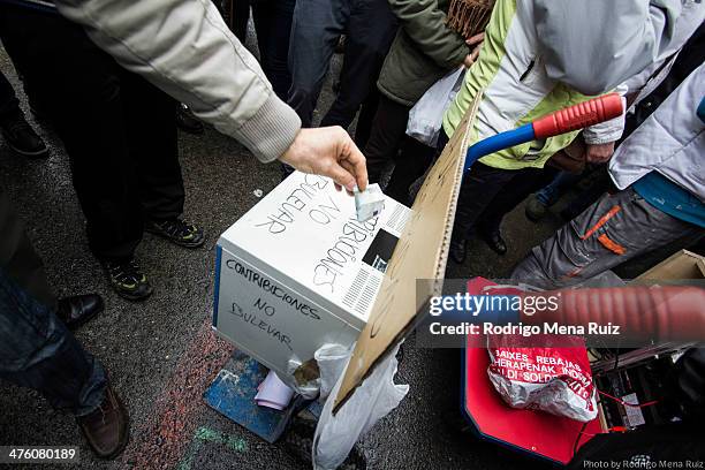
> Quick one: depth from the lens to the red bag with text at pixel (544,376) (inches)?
40.9 in
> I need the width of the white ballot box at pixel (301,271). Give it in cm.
36.2 cm
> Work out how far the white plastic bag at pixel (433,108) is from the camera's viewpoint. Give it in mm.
1310 mm
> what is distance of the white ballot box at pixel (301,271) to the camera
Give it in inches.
29.8 in
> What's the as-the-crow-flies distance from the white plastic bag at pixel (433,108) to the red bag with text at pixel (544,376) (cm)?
74.9 cm
